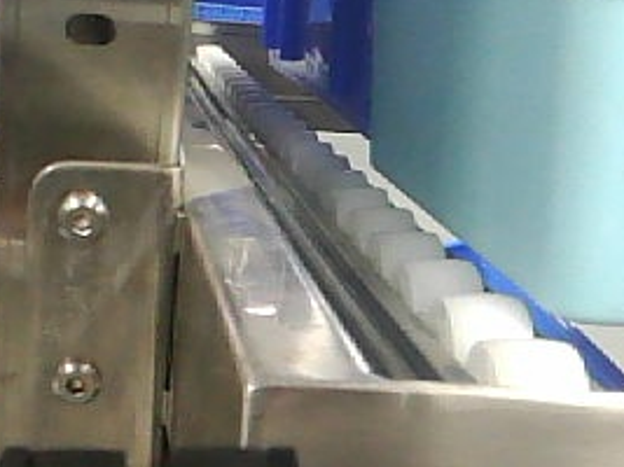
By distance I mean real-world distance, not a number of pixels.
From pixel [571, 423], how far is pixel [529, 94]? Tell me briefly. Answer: Roughly 0.133 m.
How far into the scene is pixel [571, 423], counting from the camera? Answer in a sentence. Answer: Its depth is about 0.205 m.
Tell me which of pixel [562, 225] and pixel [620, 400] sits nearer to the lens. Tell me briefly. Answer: pixel [620, 400]
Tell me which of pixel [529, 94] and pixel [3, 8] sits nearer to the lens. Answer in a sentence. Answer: The nearer one is pixel [3, 8].
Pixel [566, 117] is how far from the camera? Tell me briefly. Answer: Roughly 0.303 m from the viewpoint.
